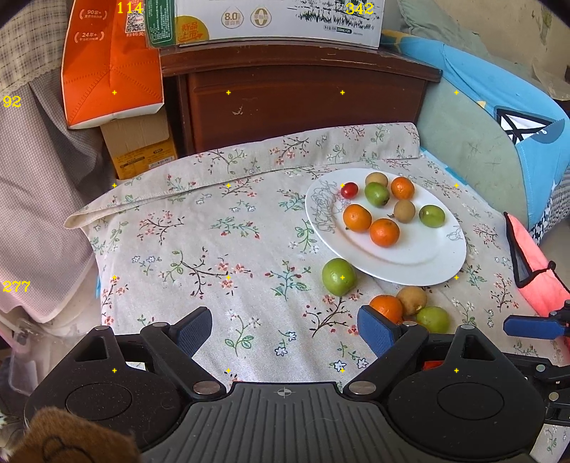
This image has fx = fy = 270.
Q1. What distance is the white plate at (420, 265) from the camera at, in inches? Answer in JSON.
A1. {"answer_in": 9.8}

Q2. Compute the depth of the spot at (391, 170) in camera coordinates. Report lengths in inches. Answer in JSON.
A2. {"answer_in": 15.7}

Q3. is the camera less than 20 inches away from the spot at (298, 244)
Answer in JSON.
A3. {"answer": true}

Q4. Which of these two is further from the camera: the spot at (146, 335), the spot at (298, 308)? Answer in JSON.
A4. {"answer": "spot at (298, 308)"}

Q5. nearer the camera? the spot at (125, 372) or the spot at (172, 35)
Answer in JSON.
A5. {"answer": "spot at (125, 372)"}

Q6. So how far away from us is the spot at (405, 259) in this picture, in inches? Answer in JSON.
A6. {"answer_in": 10.1}

